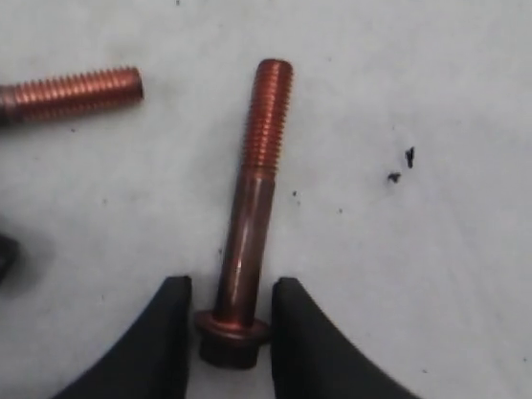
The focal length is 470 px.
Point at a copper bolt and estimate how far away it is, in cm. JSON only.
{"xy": [245, 234], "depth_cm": 10.6}
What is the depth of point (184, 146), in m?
0.108
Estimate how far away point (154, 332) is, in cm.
8.8
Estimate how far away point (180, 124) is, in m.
0.107
